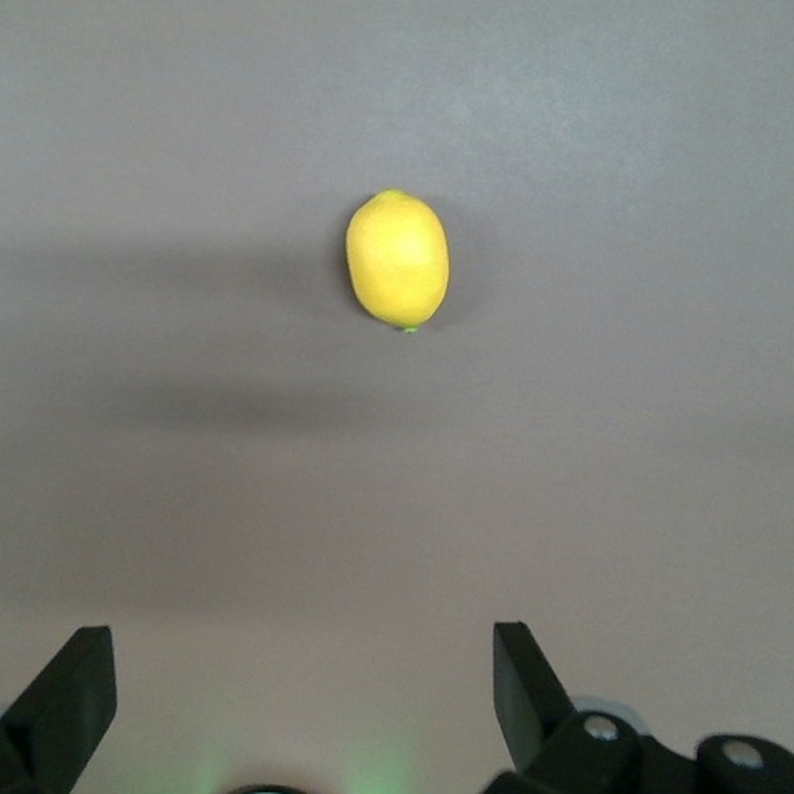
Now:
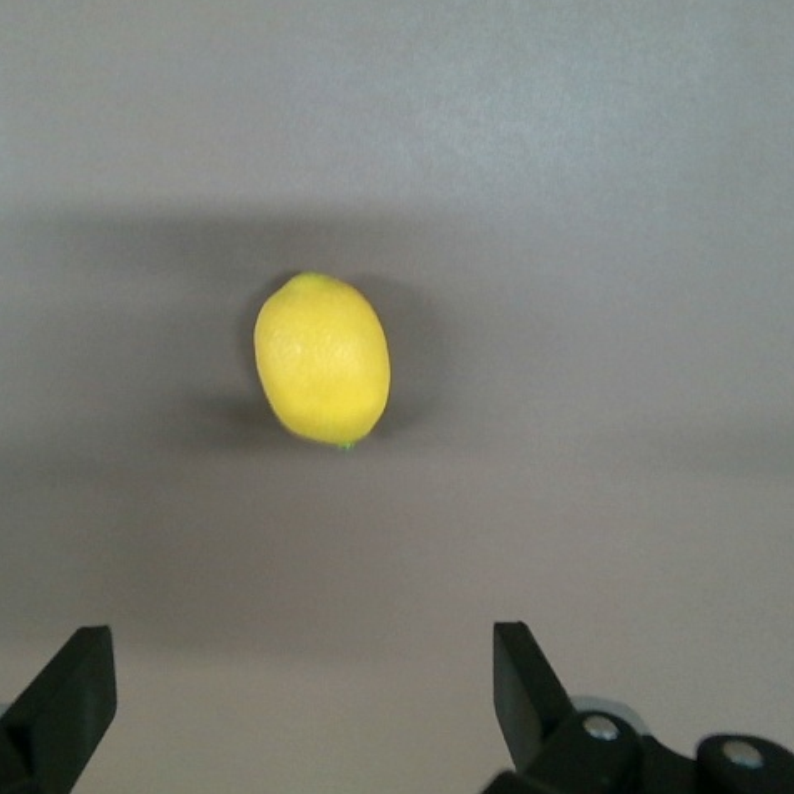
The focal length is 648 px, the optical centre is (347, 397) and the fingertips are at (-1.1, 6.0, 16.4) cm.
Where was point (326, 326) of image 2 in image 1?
[406, 226]
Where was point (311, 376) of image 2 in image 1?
[394, 263]
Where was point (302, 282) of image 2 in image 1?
[387, 195]
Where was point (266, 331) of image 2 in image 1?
[359, 230]
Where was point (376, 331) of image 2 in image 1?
[441, 235]
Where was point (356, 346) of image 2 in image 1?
[428, 244]
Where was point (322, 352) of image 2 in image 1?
[403, 246]
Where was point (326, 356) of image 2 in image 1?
[406, 249]
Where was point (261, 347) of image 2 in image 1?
[354, 244]
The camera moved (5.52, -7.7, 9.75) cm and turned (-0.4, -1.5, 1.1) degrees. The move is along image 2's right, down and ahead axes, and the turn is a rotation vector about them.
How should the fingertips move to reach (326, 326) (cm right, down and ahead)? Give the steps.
In image 1: (406, 226)
Lens distortion: small
With the camera's turn undone = (406, 226) rotated by (0.4, 1.5, -1.1) degrees = (420, 219)
Shift in y = 219 - 326 = -107 px
Pixels from centre = 219 - 397 = -178 px
Depth = (focal length * move down - pixels from centre * move ahead) / shift = (648 * (-7.7) - (-178) * 9.75) / (-107) = (-4989.6 - (-1735.5)) / (-107) = -3254.1 / (-107) = 30.4 cm
Right of the camera = (x - centre x) * depth / focal length = (326 - 347) * 30.4 / 648 = -1.0 cm
Down from the camera = (y - centre y) * depth / focal length = (326 - 397) * 30.4 / 648 = -3.3 cm
Offset = (right, down, depth) - fingertips = (-1.0, -3.3, 30.4) - (-1.1, 6.0, 16.4) = (0.1, -9.3, 14.0) cm
Between the fingers? no
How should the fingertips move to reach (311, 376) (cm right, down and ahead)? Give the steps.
In image 1: (394, 263)
Lens distortion: small
With the camera's turn undone = (394, 263) rotated by (0.4, 1.5, -1.1) degrees = (409, 257)
Shift in y = 257 - 376 = -119 px
Pixels from centre = 257 - 397 = -140 px
Depth = (focal length * move down - pixels from centre * move ahead) / shift = (648 * (-7.7) - (-140) * 9.75) / (-119) = (-4989.6 - (-1365)) / (-119) = -3624.6 / (-119) = 30.5 cm
Right of the camera = (x - centre x) * depth / focal length = (311 - 347) * 30.5 / 648 = -1.7 cm
Down from the camera = (y - centre y) * depth / focal length = (376 - 397) * 30.5 / 648 = -1.0 cm
Offset = (right, down, depth) - fingertips = (-1.7, -1.0, 30.5) - (-1.1, 6.0, 16.4) = (-0.6, -7.0, 14.1) cm
Between the fingers? no
